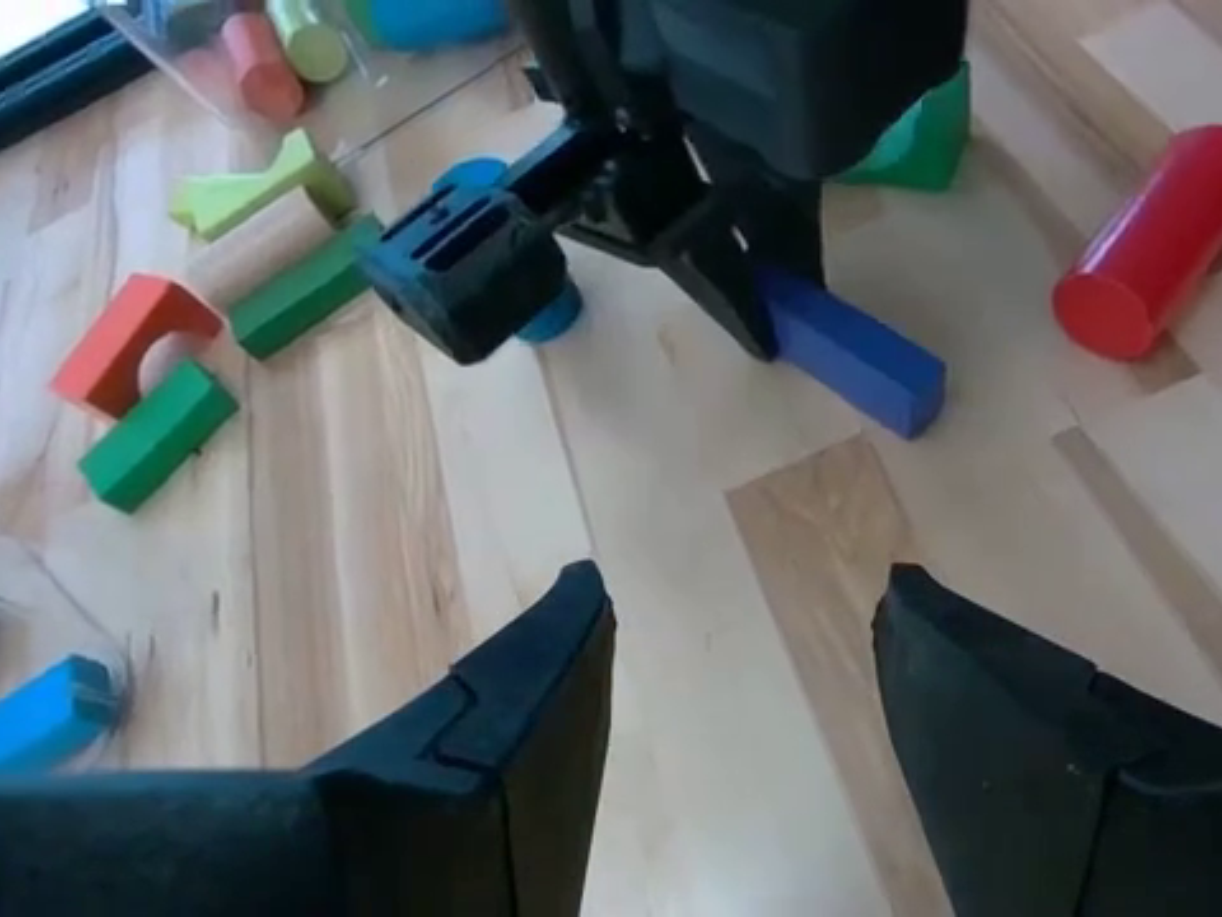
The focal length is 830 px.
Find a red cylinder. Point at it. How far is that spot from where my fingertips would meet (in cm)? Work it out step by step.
Where the fingertips would meet: at (741, 610), depth: about 11.0 cm
Red cylinder: at (1123, 291), depth: about 21.0 cm
Forward = object depth - fingertip depth = 21.0 - 11.0 = 10.0 cm
Right of the fingertips: about 10.8 cm
Down from the fingertips: about -6.4 cm
Total distance = sqrt(forward^2 + right^2 + down^2) = sqrt(10.0^2 + 10.8^2 + (-6.4)^2) = 16.0 cm
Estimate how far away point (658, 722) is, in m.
0.22
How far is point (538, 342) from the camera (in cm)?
30.0
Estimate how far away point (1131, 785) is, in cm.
5.6
